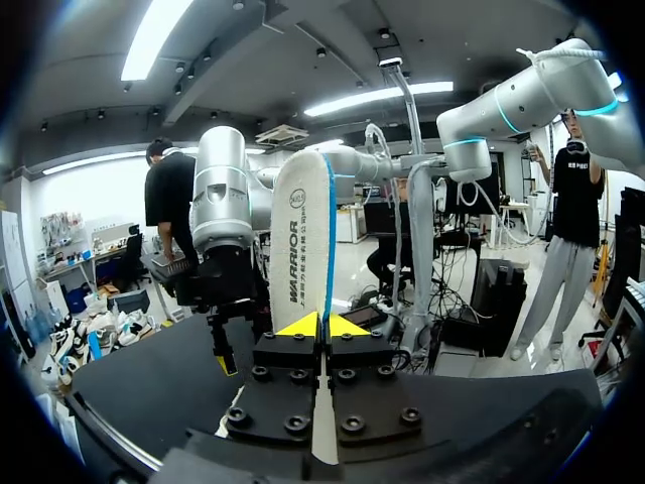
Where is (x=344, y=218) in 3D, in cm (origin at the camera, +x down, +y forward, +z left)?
(-38.1, 427.8, -39.4)

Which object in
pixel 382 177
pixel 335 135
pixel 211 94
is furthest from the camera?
pixel 335 135

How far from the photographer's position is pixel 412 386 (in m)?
0.30

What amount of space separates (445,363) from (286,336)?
1.16 meters

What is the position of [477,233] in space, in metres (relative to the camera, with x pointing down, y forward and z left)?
(-0.026, 1.186, -1.042)

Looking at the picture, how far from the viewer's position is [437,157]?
76.7 centimetres

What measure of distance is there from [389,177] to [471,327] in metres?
0.93

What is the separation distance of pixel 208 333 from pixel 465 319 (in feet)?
4.15

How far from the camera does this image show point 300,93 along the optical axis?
3837mm

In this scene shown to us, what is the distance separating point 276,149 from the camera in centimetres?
588.5

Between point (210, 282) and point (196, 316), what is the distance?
0.52 meters

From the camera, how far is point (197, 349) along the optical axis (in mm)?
439

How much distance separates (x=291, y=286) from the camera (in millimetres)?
131

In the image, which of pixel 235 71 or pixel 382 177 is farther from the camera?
pixel 235 71

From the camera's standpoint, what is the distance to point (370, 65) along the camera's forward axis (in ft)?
9.21

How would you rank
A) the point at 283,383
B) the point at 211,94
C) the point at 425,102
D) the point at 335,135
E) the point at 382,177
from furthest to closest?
the point at 335,135 → the point at 425,102 → the point at 211,94 → the point at 382,177 → the point at 283,383

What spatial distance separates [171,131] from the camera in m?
3.27

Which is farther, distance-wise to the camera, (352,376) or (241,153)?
(241,153)

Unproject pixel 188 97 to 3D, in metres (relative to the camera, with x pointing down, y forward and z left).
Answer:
(-2.292, 2.392, 2.222)

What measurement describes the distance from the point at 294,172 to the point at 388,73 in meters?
0.81

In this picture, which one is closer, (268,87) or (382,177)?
(382,177)

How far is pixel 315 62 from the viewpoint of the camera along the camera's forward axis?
2732mm

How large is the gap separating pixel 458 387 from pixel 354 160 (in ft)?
2.12
